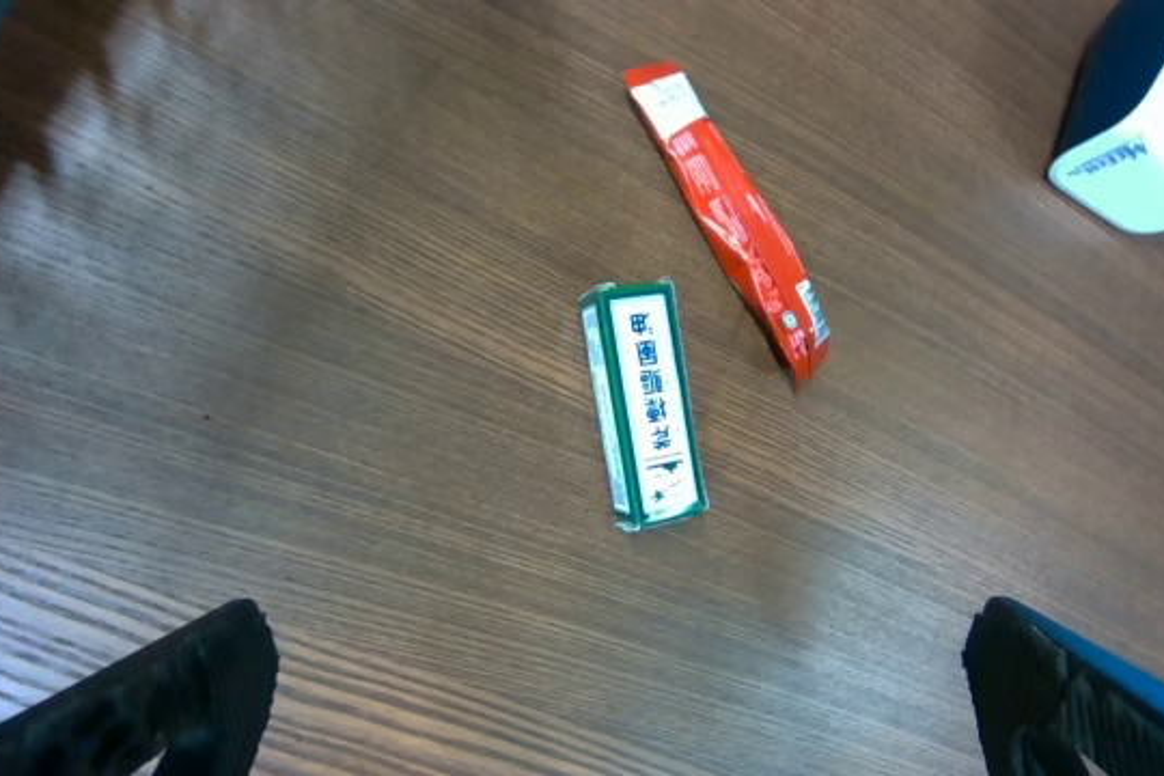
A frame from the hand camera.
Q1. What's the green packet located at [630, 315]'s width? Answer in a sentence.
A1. I'd estimate 0.036 meters.

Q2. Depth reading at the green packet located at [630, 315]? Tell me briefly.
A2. Depth: 0.271 meters.

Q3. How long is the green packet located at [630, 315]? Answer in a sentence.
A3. My estimate is 0.093 meters.

